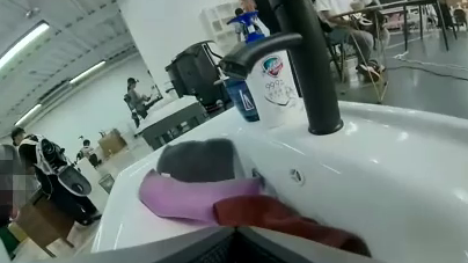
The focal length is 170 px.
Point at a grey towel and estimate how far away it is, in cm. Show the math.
Position in the image: (194, 161)
Edges: (157, 163), (235, 159)
Size in the image = sqrt((235 - 157)^2 + (163 - 159)^2) = 78 px
Actual size ≈ 15.2 cm
Depth = focal length * actual size / size in the image = 170 * 15.2 / 78 = 33.1 cm
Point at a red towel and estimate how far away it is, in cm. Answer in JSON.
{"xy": [242, 211], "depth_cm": 23.3}
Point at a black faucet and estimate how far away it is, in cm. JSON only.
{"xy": [301, 37], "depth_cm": 15.2}
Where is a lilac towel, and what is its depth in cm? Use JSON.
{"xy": [170, 198], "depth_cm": 26.4}
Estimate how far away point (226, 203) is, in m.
0.242
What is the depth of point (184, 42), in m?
3.126
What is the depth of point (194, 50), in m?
2.385
